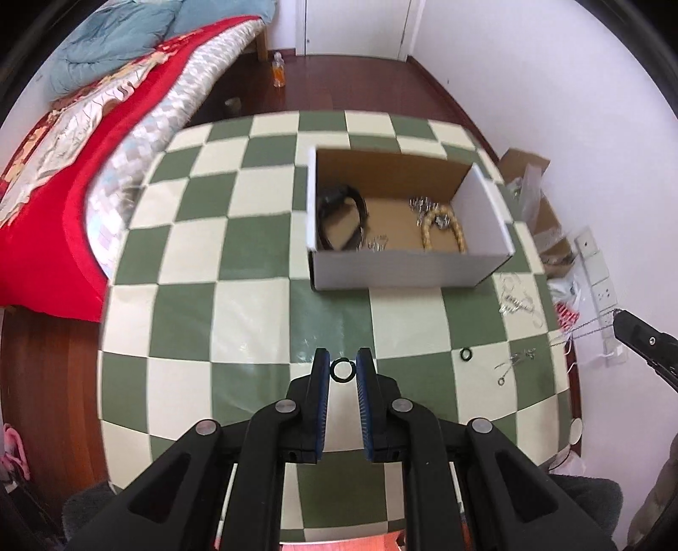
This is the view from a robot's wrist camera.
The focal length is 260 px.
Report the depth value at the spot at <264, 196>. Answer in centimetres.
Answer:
Somewhere near 28.6 cm.
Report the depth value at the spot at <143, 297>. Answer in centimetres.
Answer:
Somewhere near 22.6 cm.
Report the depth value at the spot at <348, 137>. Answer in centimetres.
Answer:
Somewhere near 34.2 cm.
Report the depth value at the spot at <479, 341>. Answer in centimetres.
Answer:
Somewhere near 23.8 cm.
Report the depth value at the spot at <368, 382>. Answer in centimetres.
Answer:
Somewhere near 9.4 cm.
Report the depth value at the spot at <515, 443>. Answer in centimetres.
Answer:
Somewhere near 19.5 cm.
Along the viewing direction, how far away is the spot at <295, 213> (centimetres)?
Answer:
Its depth is about 27.9 cm.
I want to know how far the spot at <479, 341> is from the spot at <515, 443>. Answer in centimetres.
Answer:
It comes to 12.8 cm.
